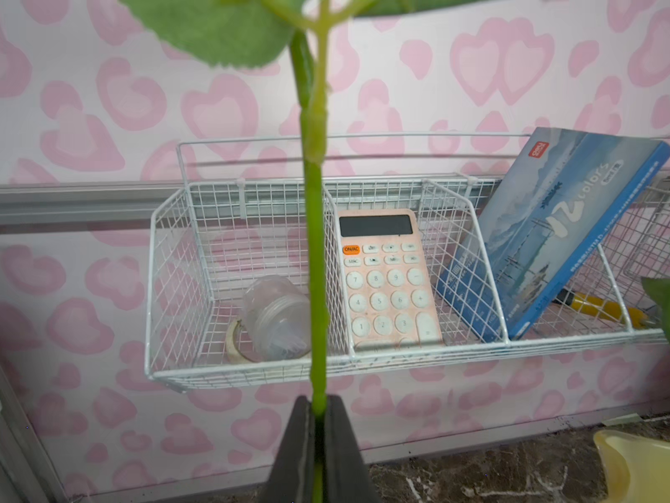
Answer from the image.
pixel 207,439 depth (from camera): 15.8 in
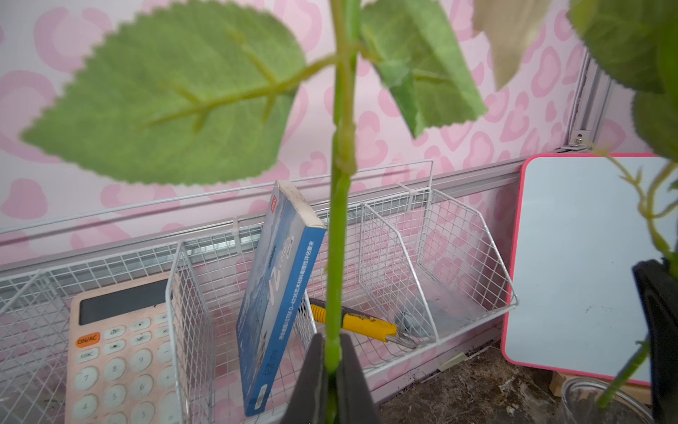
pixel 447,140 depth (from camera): 15.1 in
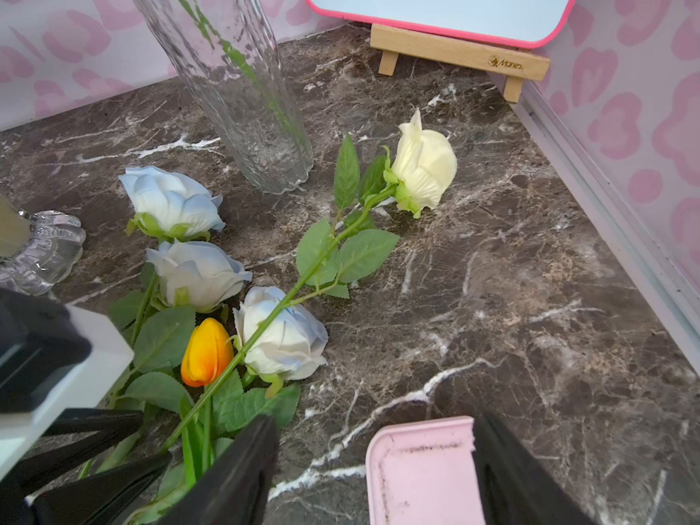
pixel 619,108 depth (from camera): 11.9 in
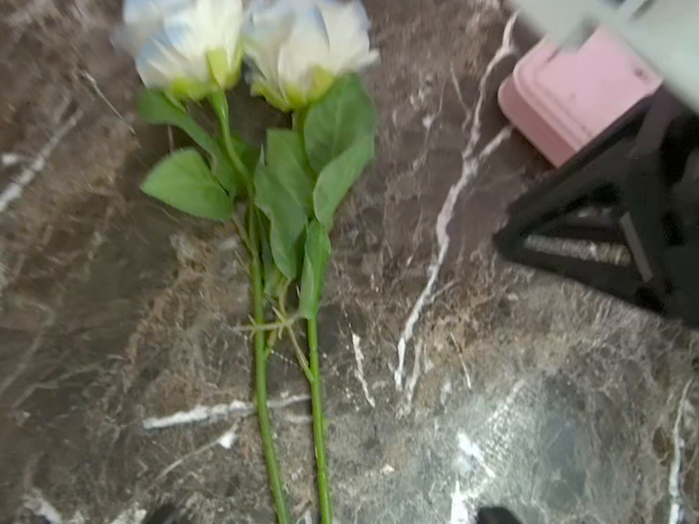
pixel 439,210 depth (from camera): 12.1 in
